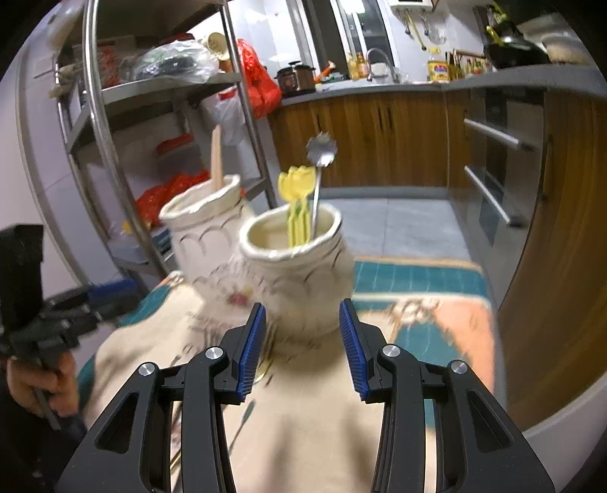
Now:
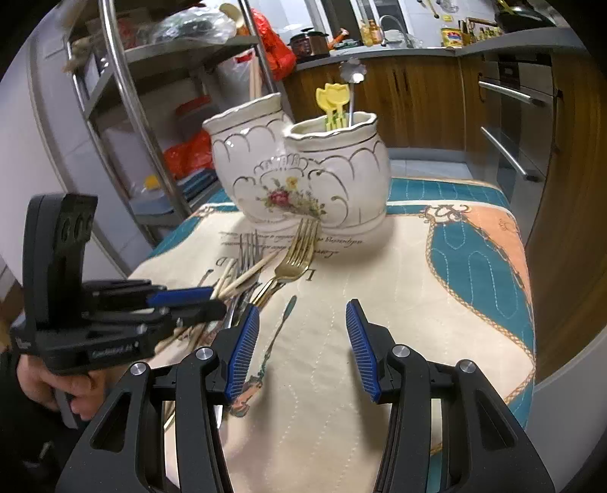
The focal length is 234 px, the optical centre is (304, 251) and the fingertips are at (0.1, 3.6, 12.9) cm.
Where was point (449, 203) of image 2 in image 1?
[419, 296]
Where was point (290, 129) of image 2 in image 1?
[247, 231]
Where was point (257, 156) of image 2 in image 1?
[212, 262]
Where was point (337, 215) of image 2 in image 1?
[294, 325]
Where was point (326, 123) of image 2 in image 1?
[288, 216]
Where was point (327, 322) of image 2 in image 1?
[287, 429]
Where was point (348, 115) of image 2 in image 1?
[312, 207]
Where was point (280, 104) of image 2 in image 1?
[237, 196]
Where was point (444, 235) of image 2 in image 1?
[406, 340]
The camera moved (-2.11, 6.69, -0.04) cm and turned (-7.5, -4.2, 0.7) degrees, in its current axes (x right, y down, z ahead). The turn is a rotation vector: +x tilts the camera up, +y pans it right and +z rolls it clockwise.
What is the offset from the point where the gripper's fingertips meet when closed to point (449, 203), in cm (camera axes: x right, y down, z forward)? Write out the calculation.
Match in image 1: (419, 296)
Lens distortion: too large to triangulate
Depth by eye ≈ 20.7 cm
Right of the camera ≈ 15.2 cm
Down from the camera ≈ -5.0 cm
From the fingertips = (right, down, depth) - fingertips = (15.2, -5.0, 20.7) - (0.1, 3.6, 12.9) = (15.1, -8.6, 7.8) cm
Would the fingertips close on that exact spot? no
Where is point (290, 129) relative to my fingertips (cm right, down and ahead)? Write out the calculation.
Match in image 1: (247, 231)
Lens distortion: too large to triangulate
Depth by eye ≈ 18.8 cm
Right of the camera ≈ -1.2 cm
Down from the camera ≈ -10.8 cm
From the fingertips = (right, down, depth) - fingertips = (-1.2, -10.8, 18.8) - (0.1, 3.6, 12.9) = (-1.3, -14.4, 5.9) cm
Would the fingertips close on that exact spot? no
